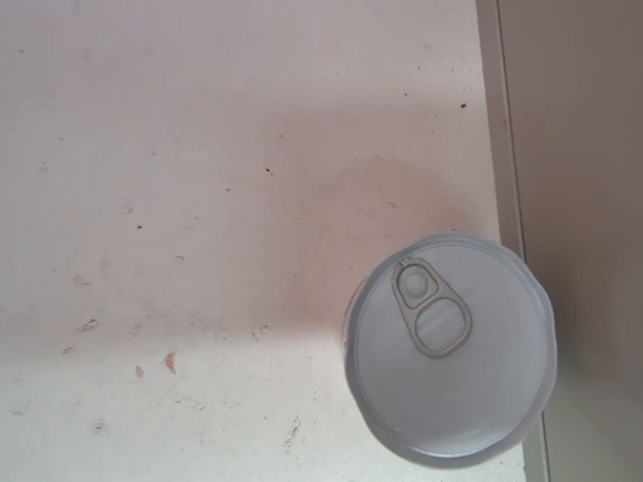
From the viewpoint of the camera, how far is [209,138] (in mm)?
219

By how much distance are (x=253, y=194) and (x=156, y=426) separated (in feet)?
0.330

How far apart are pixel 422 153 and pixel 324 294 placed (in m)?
0.079

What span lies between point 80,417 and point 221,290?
0.071m

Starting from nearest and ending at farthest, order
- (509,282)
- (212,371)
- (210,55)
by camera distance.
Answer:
(509,282), (212,371), (210,55)

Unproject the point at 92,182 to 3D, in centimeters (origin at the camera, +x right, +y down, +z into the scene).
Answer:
(-9.3, -2.2, 21.7)

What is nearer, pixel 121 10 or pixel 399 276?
pixel 399 276

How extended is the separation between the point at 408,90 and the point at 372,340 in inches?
5.06

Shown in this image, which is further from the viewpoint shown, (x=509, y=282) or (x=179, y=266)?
(x=179, y=266)

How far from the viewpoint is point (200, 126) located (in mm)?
220

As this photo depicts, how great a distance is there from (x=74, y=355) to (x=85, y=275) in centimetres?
3.1

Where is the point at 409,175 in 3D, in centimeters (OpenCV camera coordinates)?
(4.4, -3.0, 21.4)

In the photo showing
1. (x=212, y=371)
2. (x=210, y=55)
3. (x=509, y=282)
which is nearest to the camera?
(x=509, y=282)

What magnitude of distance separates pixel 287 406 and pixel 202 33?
163 millimetres

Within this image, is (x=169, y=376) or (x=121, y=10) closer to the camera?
(x=169, y=376)

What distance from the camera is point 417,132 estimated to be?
21.7cm

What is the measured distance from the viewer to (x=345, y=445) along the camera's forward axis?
0.196 meters

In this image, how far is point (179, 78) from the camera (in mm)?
223

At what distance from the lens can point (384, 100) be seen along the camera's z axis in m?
0.219

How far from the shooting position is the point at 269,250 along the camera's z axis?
21.0 centimetres

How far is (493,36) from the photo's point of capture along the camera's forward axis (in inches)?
8.18

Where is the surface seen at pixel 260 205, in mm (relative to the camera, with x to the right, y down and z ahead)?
(-25, -14, 214)

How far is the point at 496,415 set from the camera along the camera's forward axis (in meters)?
0.138
